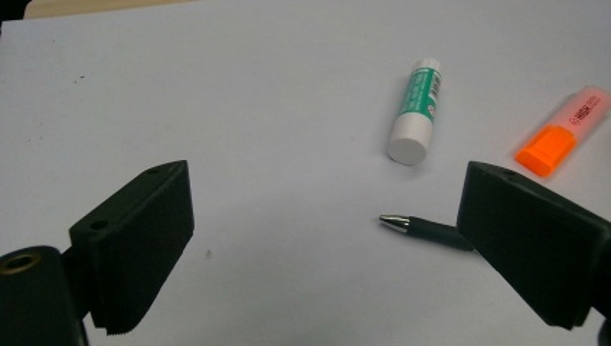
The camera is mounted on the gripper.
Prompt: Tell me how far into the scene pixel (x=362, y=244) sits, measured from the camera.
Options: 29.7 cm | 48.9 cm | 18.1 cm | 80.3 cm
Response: 18.1 cm

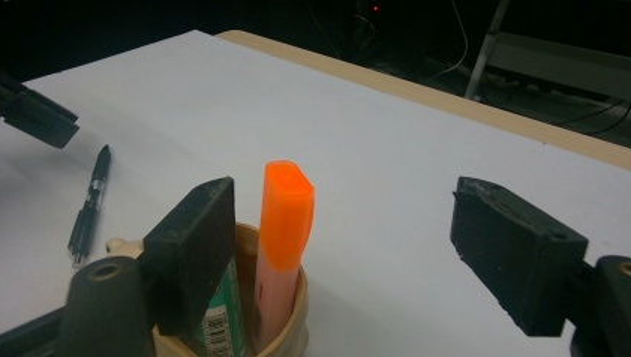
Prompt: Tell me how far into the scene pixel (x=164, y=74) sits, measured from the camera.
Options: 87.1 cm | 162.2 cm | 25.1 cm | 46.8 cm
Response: 46.8 cm

